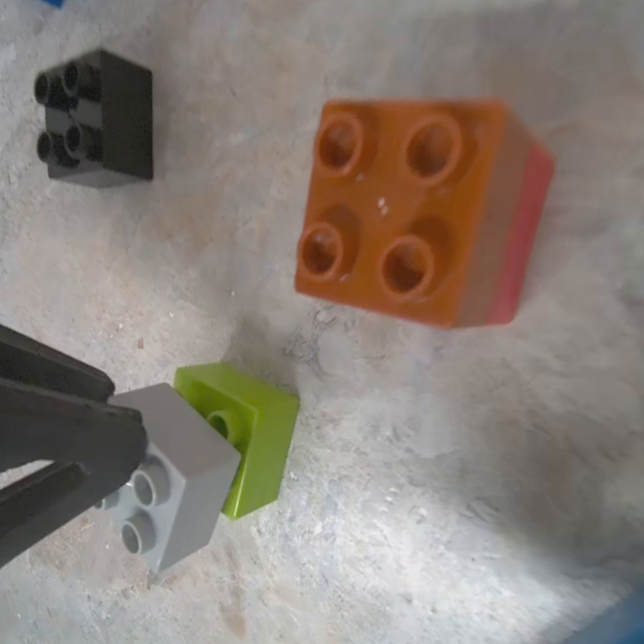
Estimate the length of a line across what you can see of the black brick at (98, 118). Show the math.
Actual size ≈ 3.8 cm
Opposite edges: (43, 119), (152, 118)
Size in pixels = √((152 − 43)² + (119 − 118)²) = 109 px
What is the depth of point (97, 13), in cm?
18.9
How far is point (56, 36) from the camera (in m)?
0.20
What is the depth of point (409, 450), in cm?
13.5
